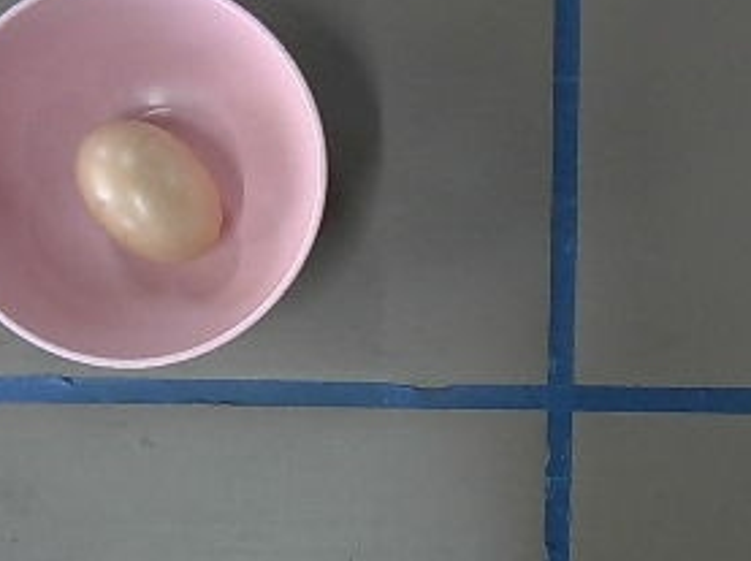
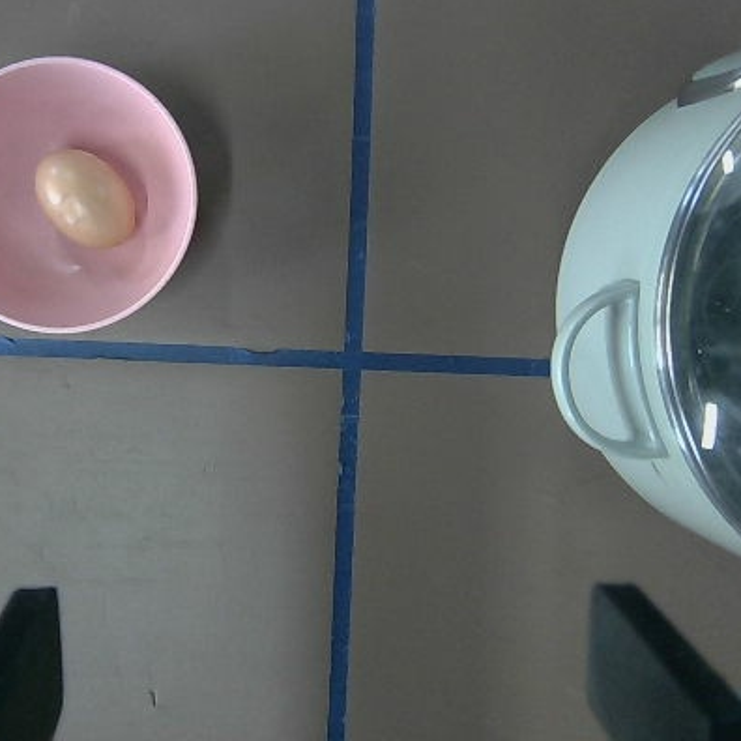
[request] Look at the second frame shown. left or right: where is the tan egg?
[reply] Left.
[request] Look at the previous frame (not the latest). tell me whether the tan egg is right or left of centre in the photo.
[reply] Left.
